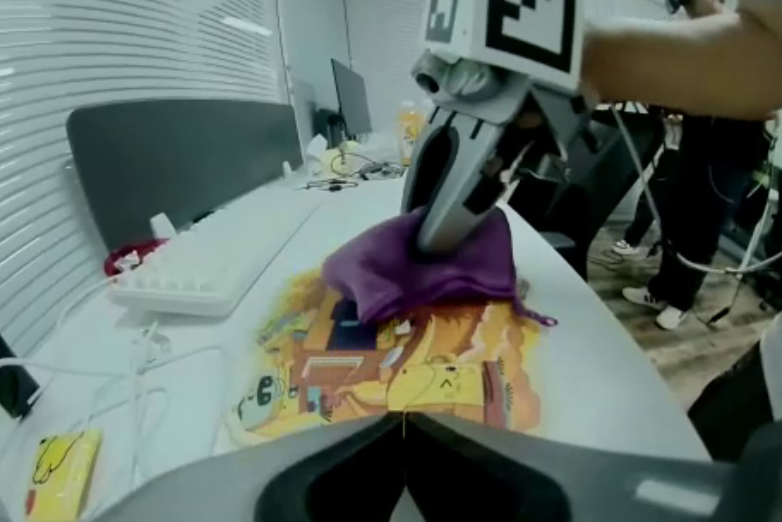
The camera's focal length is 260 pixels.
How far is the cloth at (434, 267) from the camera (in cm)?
19.4
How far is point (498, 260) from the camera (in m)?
0.19
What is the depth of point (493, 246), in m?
0.19
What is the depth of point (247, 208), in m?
0.36
